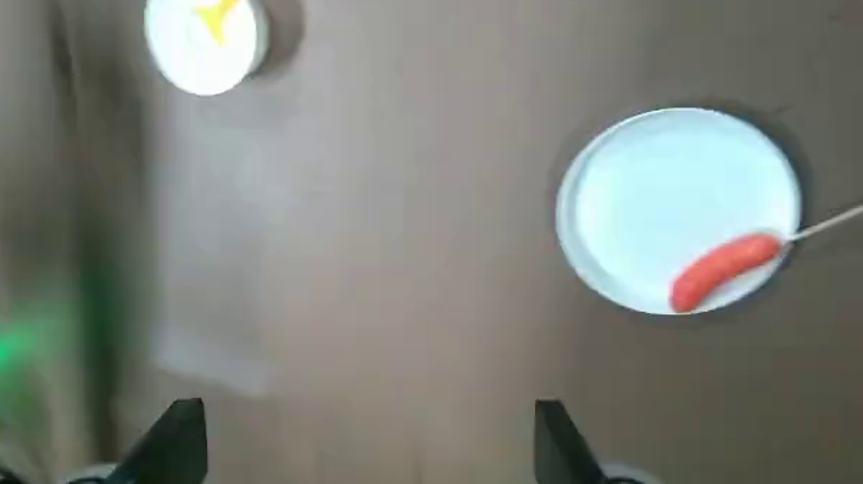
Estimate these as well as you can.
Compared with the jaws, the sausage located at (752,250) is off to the right.
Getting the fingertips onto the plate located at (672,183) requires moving 24cm right, 4cm up and 33cm forward.
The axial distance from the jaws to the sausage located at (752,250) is 29cm.
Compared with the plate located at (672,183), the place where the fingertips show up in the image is lower.
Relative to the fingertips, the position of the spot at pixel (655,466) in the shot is lower.
